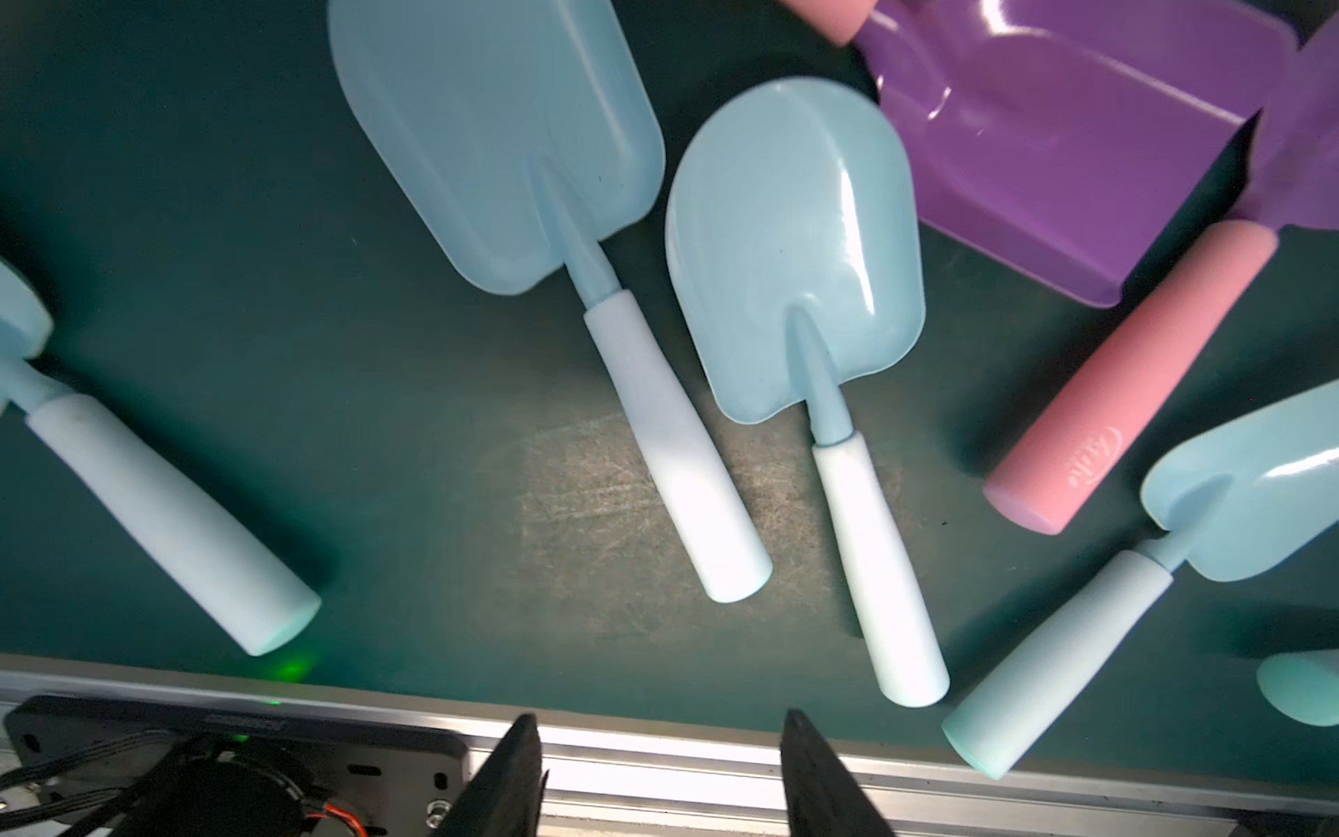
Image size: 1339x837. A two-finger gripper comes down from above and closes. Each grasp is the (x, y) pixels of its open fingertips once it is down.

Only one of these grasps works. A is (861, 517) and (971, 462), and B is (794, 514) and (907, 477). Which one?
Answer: B

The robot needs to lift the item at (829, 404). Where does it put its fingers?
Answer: [[778, 454], [886, 416]]

